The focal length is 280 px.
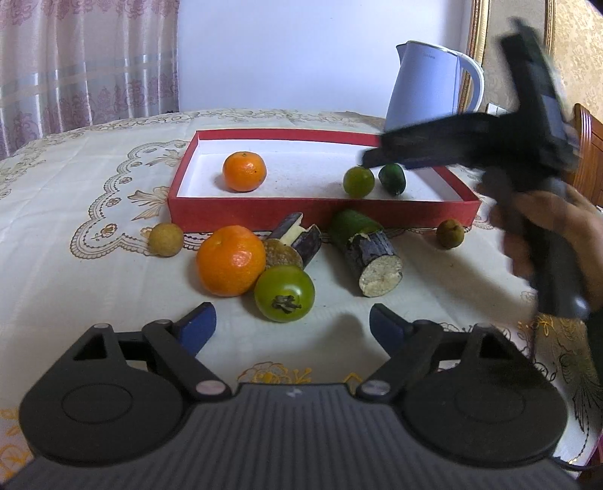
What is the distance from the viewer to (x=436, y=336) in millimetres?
83

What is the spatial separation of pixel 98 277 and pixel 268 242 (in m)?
0.129

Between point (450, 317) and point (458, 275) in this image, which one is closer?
point (450, 317)

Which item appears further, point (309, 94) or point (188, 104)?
point (188, 104)

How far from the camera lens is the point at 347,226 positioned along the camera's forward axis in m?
0.203

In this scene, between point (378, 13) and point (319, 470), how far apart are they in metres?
1.225

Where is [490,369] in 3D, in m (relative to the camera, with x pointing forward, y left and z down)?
(0.057, -0.054, 0.036)

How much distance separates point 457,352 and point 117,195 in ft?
1.047

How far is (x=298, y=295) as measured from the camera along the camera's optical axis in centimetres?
14.8

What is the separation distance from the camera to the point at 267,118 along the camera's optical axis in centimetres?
53.0

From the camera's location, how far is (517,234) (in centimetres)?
13.5

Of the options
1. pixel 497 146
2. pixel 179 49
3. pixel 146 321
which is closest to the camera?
pixel 497 146

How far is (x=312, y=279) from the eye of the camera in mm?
194

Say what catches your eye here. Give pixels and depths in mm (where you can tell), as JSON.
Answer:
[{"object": "green tomato", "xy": [285, 293], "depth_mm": 146}, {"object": "blue kettle", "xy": [430, 87], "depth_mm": 454}, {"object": "darker green fruit", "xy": [392, 178], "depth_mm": 299}, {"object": "wooden chair", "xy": [590, 151]}, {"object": "green citrus", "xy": [359, 182], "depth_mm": 274}, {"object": "red box", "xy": [324, 213], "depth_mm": 223}]

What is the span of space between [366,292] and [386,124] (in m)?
0.497

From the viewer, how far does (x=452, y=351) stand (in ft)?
0.268

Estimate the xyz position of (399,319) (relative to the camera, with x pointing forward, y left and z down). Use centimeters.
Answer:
(11.1, -4.5, 3.5)

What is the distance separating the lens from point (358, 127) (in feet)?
1.835
